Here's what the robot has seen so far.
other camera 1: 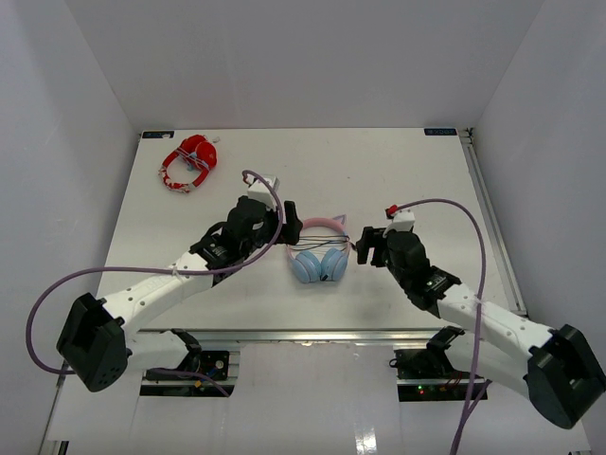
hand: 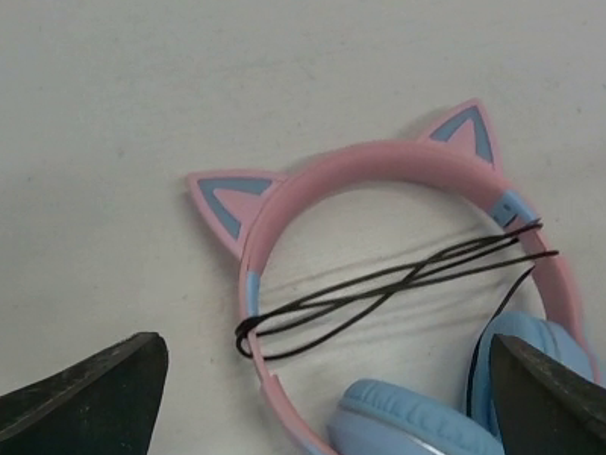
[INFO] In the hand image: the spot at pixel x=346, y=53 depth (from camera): 36.5 cm
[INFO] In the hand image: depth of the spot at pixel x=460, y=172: 32.6 cm
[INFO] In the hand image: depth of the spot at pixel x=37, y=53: 32.6 cm
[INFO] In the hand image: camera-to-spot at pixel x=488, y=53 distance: 38.7 cm
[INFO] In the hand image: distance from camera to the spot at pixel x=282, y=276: 31.7 cm
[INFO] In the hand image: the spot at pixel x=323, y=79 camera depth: 35.7 cm
